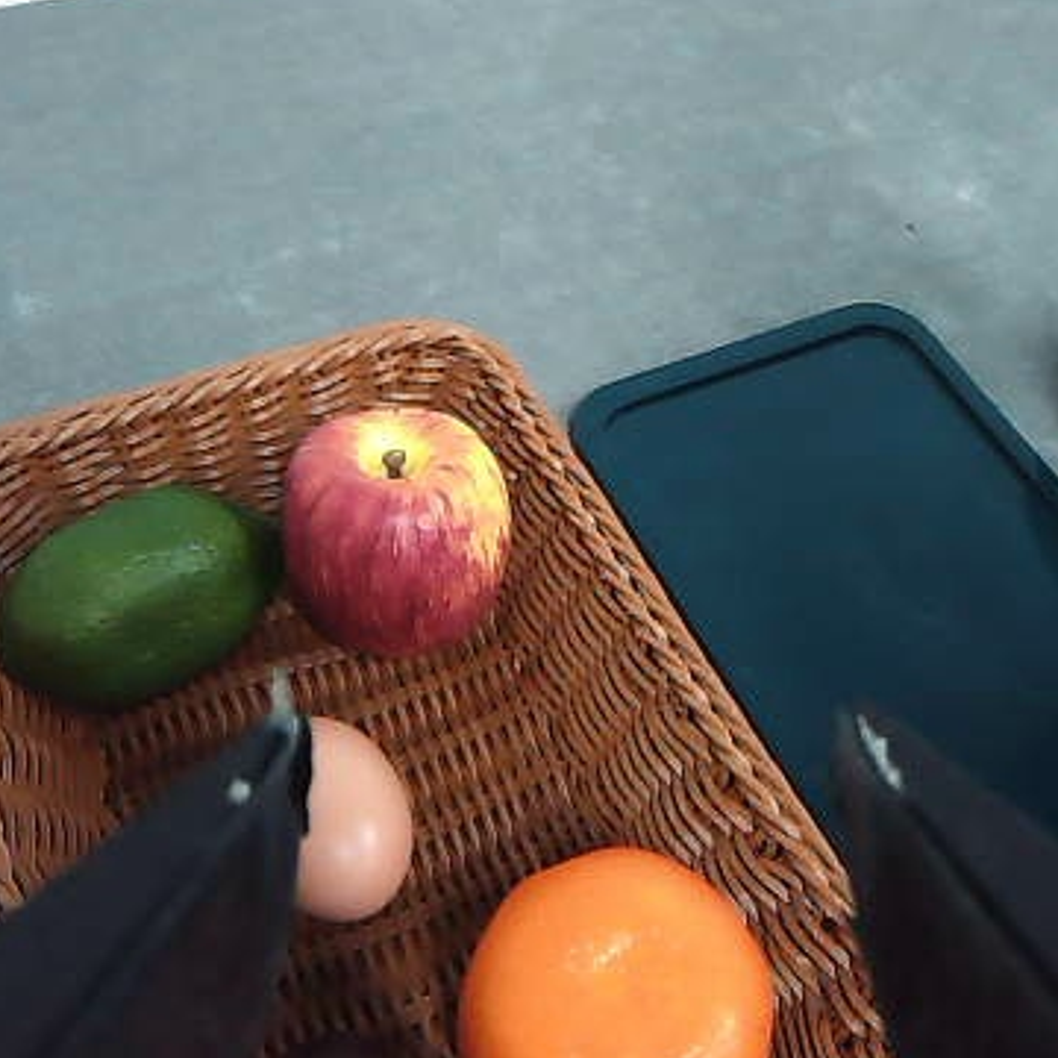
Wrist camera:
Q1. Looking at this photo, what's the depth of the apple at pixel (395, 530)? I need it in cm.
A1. 38.5 cm.

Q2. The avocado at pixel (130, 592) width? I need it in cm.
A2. 5.7 cm.

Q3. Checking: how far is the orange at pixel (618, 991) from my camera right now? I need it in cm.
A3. 31.6 cm.

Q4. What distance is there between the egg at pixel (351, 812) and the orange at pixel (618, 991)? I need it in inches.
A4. 3.5 in.

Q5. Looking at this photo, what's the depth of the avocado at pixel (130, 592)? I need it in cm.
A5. 38.3 cm.

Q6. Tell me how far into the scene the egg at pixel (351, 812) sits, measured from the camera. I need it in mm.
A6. 360 mm.

